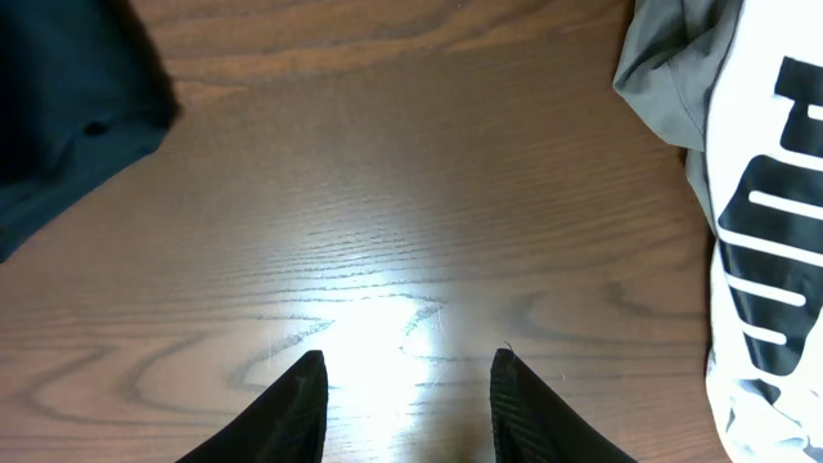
Is the black cloth located at column 86, row 102 less than 20 inches from the gripper's fingertips? Answer in JSON.
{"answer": true}
